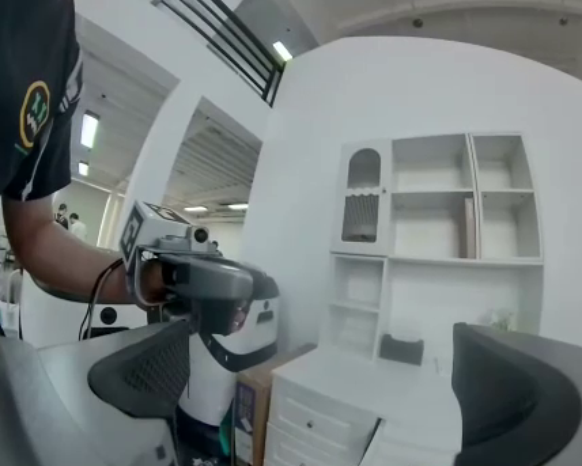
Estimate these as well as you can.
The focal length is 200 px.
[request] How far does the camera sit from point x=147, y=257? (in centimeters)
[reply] 20.1 cm
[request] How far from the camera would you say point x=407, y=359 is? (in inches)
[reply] 31.4 in
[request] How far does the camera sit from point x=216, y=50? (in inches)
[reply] 69.0 in
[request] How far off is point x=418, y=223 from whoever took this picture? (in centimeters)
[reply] 105.6 cm
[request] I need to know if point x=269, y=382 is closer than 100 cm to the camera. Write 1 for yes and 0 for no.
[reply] 1
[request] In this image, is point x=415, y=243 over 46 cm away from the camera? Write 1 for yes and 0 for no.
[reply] 1
